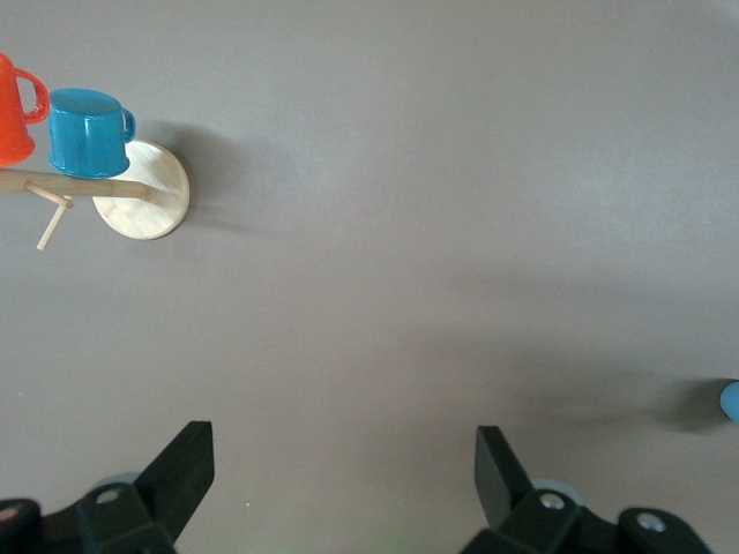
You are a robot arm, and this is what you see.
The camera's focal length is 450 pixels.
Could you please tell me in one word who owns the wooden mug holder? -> Unknown
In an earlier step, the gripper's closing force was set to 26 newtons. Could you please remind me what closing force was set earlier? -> 26 newtons
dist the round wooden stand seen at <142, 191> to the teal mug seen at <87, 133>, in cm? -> 14
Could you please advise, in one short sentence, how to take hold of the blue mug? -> Please grip it gently by its handle or sides and lift it clear of the wooden holder.
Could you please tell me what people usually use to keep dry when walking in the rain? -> An umbrella or raincoat
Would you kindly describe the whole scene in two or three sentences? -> A wooden holder with a round base is at the upper left, with a red mug and a blue mug by it, on a plain grey surface. Two black gripper fingers reach in from the bottom, and part of a light blue object shows at the right edge.
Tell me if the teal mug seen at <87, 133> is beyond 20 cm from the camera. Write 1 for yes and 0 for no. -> 1
